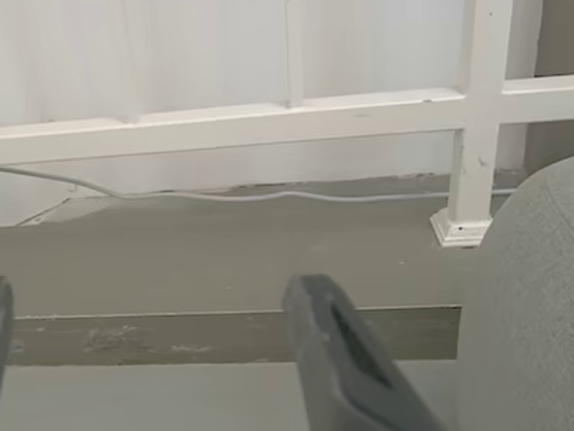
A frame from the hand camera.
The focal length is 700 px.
depth reading for point (242, 315) = 31.2 inches.
point (336, 12) z-depth = 39.5 inches.
point (2, 117) range from camera = 40.3 inches.
